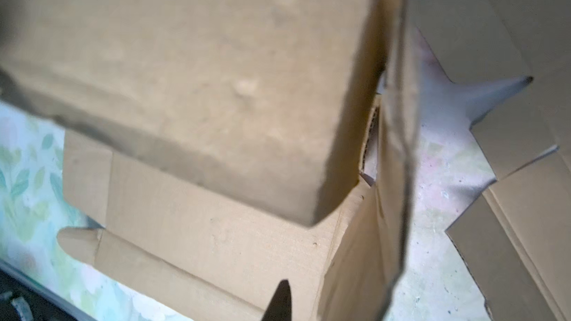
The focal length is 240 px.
Q: Would you say the cardboard near (538, 4) is left or right of the gripper?
A: right
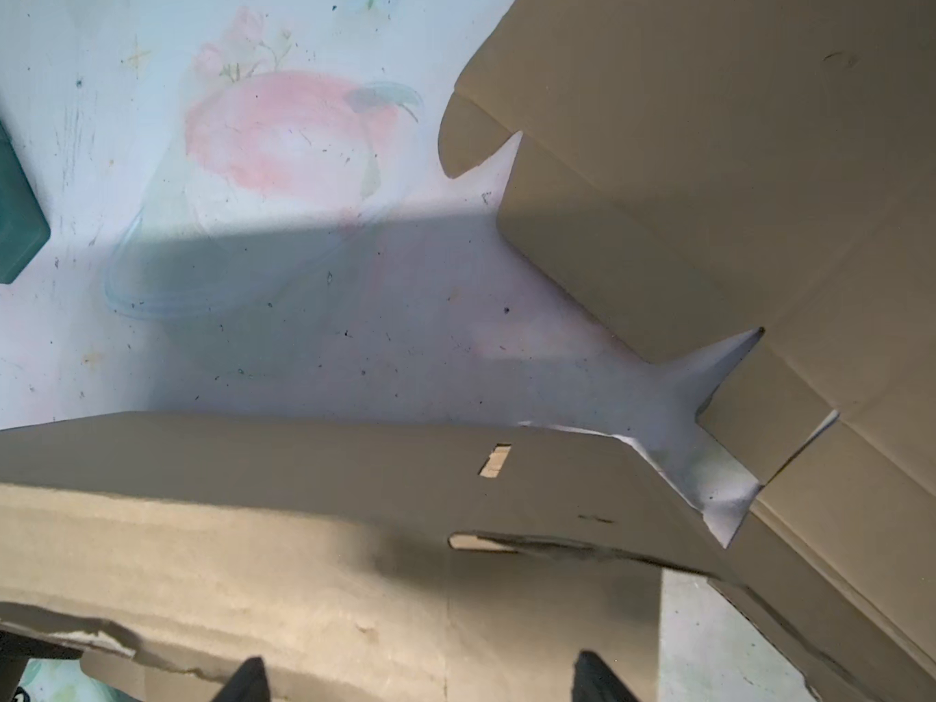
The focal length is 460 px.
Q: Would you say the box near (789, 162) is left or right of the gripper?
A: right
